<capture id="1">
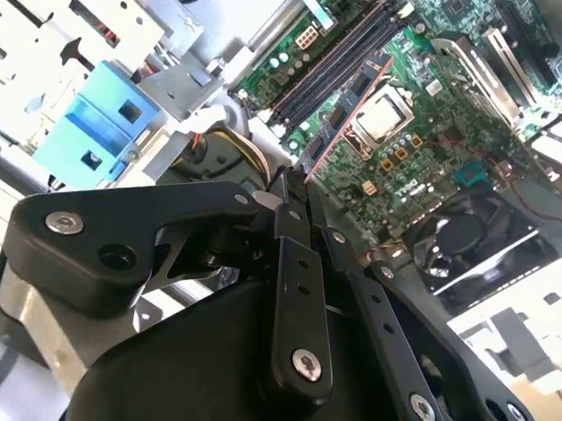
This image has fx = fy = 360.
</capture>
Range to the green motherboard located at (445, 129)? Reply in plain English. About 36.0 cm.
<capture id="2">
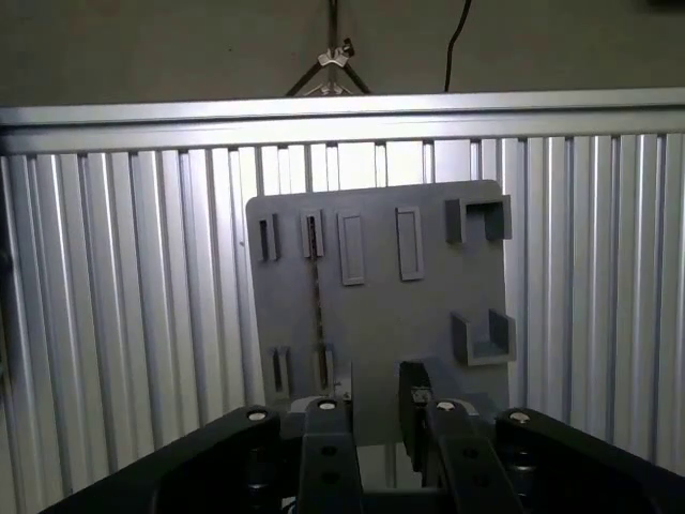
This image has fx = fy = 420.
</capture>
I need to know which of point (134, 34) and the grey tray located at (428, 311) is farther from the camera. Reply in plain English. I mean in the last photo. Farther: point (134, 34)
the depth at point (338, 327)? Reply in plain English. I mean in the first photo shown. It's roughly 8.5 cm from the lens.
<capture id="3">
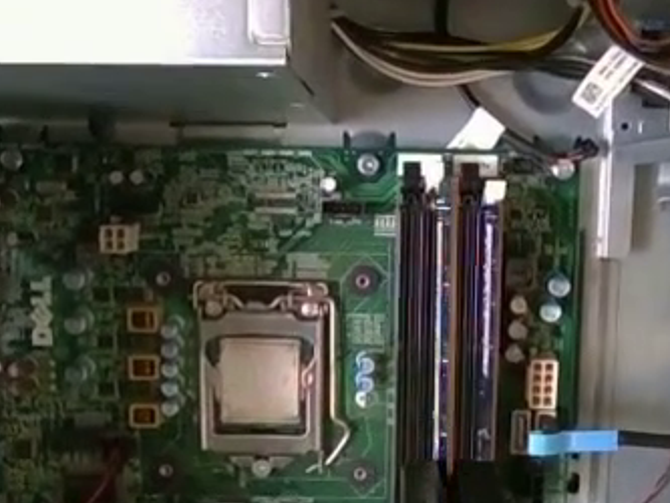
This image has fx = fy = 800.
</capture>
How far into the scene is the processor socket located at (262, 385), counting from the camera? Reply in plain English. Estimated at 30.0 cm.
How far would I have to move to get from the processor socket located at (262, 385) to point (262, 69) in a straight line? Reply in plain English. Around 16.6 cm.
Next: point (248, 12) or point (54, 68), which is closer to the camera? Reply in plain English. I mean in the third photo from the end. The nearer one is point (54, 68).
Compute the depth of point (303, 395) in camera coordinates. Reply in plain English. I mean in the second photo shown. About 34.9 cm.
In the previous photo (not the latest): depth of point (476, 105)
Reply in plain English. Depth: 34.3 cm.
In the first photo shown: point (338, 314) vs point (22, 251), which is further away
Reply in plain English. I'd go with point (338, 314).
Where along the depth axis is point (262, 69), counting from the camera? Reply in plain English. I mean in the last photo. That's 15.8 cm.
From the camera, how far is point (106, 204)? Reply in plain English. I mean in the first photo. Its depth is about 8.0 cm.
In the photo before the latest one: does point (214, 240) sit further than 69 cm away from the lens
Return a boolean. false
